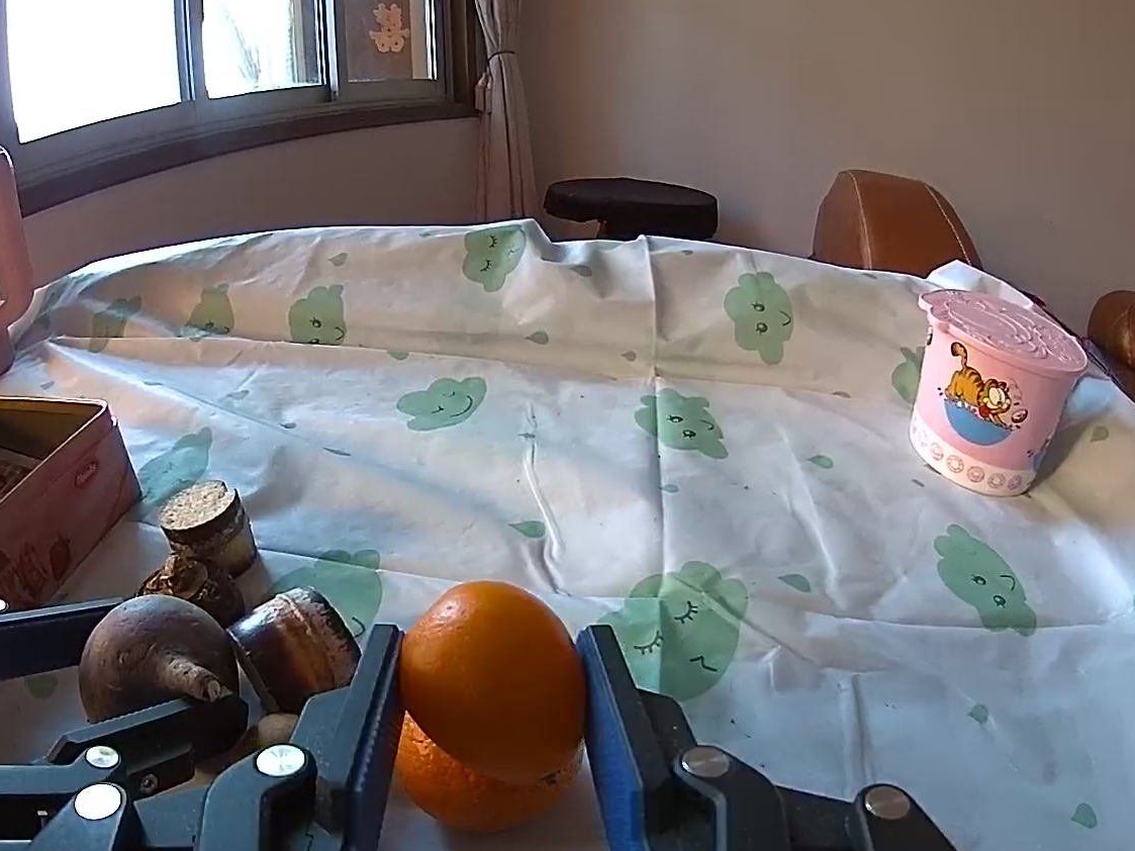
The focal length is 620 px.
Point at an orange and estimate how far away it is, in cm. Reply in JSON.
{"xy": [492, 680], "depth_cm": 10.0}
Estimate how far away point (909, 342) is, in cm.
32.6
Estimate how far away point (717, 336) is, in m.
0.343
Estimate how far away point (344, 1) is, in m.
1.425
